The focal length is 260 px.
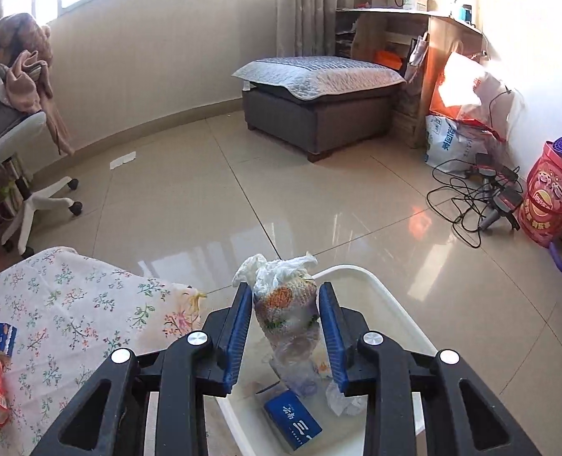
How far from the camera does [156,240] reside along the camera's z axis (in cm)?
74.2

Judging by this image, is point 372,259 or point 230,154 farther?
point 230,154

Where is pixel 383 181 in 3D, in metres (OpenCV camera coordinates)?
(0.385, -0.174, 0.901)

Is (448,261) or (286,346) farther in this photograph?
(448,261)

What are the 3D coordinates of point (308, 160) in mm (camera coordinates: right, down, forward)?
(113, -276, 1029)

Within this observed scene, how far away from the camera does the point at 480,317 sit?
18.70 inches

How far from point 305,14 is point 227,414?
167.6 cm

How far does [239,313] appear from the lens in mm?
95

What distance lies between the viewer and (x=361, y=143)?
45.08 inches

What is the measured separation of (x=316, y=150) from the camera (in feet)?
3.215

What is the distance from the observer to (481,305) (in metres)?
0.498

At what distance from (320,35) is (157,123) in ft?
3.813

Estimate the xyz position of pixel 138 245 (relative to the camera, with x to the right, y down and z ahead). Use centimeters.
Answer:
(-45.5, 5.7, 73.1)

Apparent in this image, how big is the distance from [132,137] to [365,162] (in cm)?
142.1

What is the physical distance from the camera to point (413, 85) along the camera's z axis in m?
0.928

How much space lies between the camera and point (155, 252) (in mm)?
708

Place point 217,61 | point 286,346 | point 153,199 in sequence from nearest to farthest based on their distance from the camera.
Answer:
point 286,346, point 153,199, point 217,61

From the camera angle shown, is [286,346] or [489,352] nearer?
[286,346]

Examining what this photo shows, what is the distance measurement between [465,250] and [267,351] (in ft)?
2.124

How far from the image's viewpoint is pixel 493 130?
0.764 meters

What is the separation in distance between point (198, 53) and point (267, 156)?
922 millimetres

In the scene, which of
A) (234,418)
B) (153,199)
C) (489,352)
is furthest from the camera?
(153,199)

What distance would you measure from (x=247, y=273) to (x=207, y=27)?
5.517ft
